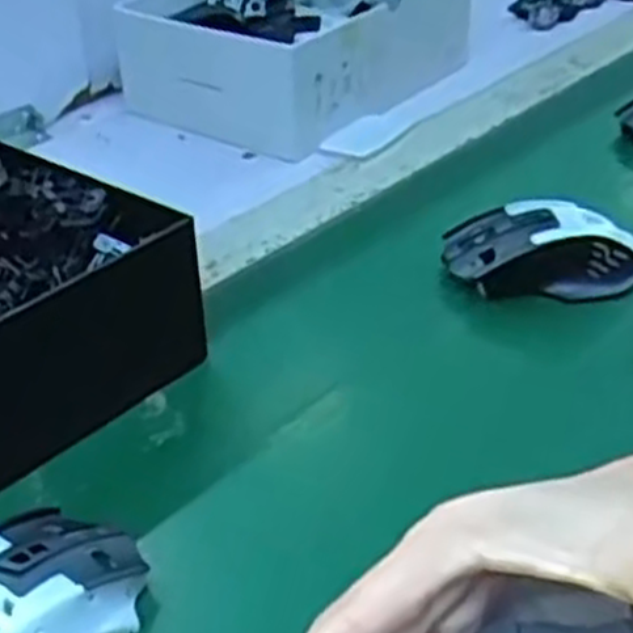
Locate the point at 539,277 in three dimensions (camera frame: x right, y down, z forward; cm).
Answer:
(12.3, -2.2, 60.3)

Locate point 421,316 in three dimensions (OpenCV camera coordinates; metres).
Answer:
(0.059, 0.000, 0.606)

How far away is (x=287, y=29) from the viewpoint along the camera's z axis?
2.726ft

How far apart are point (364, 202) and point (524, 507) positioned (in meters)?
0.493

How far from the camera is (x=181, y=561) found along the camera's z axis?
1.498 ft

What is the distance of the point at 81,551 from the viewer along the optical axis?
41.7 centimetres

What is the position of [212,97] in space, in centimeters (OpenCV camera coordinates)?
(-8.0, -16.7, 80.1)

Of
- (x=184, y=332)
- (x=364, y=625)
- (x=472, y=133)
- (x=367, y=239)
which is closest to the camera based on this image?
(x=364, y=625)

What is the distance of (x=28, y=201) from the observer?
0.546 meters

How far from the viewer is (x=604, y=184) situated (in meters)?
0.735

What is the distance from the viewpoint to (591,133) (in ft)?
2.560

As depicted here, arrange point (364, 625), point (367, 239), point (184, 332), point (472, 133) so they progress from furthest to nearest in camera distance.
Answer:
1. point (472, 133)
2. point (367, 239)
3. point (184, 332)
4. point (364, 625)

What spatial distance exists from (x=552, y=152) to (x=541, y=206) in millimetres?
152

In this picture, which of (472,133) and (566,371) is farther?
(472,133)

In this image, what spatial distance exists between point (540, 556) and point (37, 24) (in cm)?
77.8

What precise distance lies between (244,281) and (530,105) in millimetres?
325

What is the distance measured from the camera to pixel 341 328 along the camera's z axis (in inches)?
23.26

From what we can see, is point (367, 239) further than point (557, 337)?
Yes

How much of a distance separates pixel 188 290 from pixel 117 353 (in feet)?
0.173

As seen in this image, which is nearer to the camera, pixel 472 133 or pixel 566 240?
pixel 566 240

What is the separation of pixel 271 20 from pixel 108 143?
16.7 cm

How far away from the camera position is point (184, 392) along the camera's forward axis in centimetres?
54.8

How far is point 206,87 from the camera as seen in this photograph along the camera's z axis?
2.626 feet
